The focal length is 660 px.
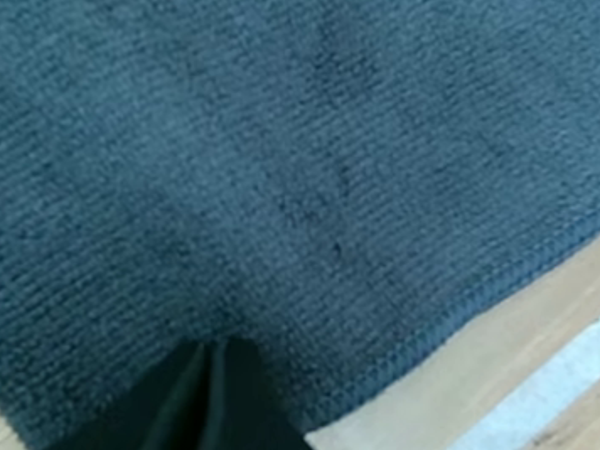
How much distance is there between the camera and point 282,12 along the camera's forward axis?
0.414 feet

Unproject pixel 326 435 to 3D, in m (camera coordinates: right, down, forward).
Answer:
(0.006, 0.046, 0.145)

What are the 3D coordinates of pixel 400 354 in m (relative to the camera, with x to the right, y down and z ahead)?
(0.020, 0.025, 0.130)

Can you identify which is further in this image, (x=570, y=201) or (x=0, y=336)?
(x=570, y=201)

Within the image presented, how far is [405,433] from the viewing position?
149 mm

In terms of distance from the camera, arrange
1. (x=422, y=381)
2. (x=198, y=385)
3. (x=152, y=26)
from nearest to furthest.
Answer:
1. (x=198, y=385)
2. (x=152, y=26)
3. (x=422, y=381)

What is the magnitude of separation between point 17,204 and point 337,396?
6.9 centimetres

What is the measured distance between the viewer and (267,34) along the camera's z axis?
126 mm

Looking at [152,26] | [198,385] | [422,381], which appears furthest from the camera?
[422,381]

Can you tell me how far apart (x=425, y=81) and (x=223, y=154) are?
0.143 ft

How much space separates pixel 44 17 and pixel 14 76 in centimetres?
1.2

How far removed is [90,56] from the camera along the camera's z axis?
12.0cm

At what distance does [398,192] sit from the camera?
130 mm

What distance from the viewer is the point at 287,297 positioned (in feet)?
0.41

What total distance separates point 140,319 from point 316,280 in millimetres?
33

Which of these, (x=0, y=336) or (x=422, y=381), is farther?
(x=422, y=381)

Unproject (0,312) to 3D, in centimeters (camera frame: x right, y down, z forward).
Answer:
(-5.3, 1.5, 11.5)

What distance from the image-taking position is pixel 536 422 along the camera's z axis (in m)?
0.16

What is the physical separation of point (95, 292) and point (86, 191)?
0.02 m

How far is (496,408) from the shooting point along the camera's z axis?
0.15 metres

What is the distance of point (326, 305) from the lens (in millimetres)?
126

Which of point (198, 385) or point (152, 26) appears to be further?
point (152, 26)

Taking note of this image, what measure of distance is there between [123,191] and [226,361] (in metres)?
0.04
